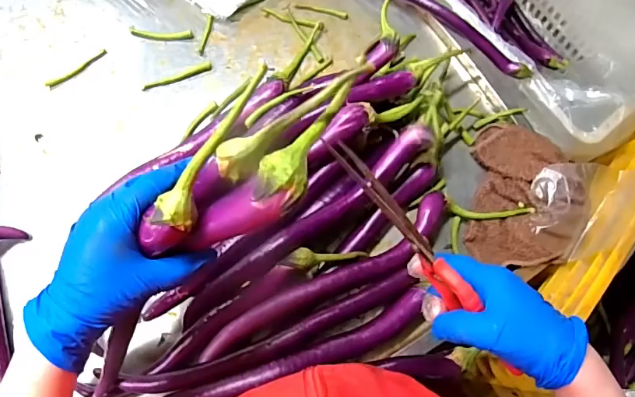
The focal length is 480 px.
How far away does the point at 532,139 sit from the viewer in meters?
0.536

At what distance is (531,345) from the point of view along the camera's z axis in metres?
0.284

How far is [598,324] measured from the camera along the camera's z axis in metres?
0.599

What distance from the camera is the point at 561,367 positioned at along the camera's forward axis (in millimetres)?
279

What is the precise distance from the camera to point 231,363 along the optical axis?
43.6cm

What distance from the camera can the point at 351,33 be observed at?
60.4 centimetres

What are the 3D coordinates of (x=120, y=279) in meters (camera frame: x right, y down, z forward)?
(-0.124, 0.048, 0.279)

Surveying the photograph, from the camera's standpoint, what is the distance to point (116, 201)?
0.939 ft

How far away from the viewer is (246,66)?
1.902ft

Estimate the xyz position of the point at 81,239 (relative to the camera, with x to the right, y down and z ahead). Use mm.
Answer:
(-150, 22, 278)

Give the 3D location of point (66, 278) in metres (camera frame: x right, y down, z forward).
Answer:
(-0.161, 0.047, 0.275)

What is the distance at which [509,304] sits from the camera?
12.08 inches
